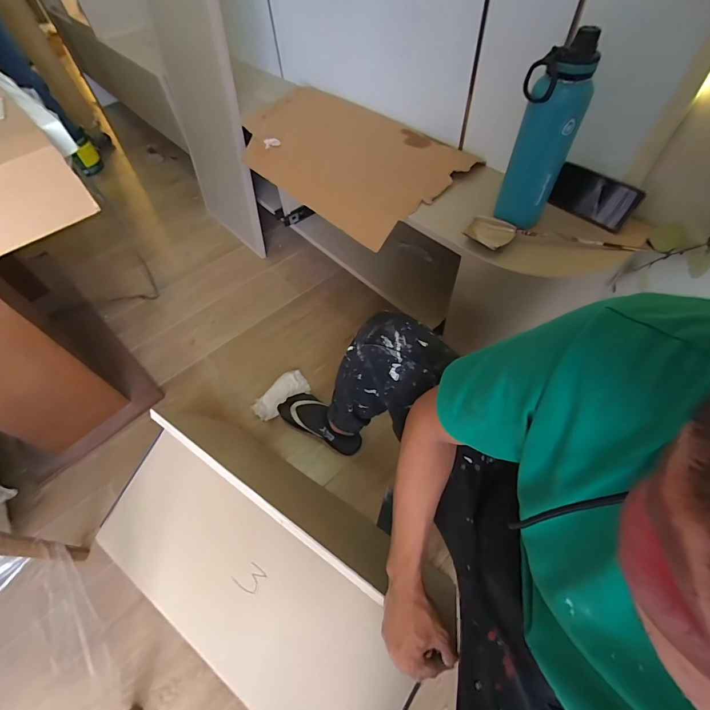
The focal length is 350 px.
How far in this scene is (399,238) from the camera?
44.23 inches

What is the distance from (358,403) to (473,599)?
1.258ft

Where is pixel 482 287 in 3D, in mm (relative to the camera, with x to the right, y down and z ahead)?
(251, -132, 693)

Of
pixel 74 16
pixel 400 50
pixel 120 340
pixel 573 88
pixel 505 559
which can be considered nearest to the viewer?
pixel 505 559

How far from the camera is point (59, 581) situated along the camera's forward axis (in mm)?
732

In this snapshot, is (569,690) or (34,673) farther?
(34,673)

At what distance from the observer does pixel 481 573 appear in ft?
1.490

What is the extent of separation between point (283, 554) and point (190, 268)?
3.922 ft

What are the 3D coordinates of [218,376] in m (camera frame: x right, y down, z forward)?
(-0.443, 0.070, 1.145)

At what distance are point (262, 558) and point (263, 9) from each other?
1458 mm

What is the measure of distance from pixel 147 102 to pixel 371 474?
1760 millimetres

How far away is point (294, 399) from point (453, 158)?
0.740 m

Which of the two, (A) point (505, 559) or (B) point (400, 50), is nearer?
(A) point (505, 559)

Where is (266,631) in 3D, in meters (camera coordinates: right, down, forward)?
(-0.151, 0.473, 0.603)

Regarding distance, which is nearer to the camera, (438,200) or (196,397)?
(438,200)

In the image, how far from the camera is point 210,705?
0.711 m

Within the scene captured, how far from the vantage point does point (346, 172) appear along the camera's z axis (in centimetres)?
85.4

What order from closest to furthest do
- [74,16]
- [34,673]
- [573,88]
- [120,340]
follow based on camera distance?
[573,88] < [34,673] < [120,340] < [74,16]

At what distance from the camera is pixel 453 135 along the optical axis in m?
1.284

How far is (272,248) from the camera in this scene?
142.1 centimetres

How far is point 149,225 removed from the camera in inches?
61.73

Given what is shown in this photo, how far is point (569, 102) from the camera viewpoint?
0.544 m

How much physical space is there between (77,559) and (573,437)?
42.72 inches
